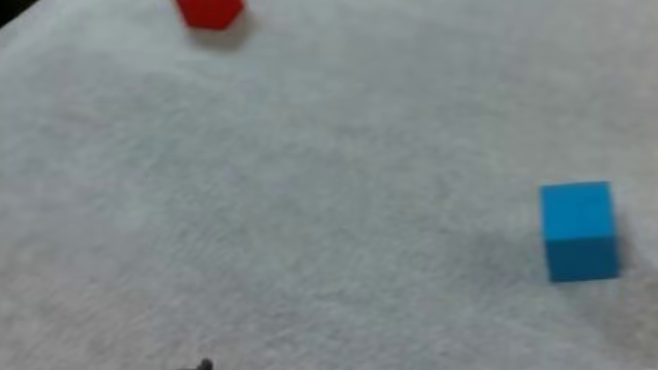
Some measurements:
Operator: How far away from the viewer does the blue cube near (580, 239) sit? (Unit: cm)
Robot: approx. 49 centimeters
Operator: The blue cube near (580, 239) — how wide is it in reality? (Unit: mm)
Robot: approx. 38 millimeters
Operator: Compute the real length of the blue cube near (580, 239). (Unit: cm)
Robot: approx. 6 centimeters
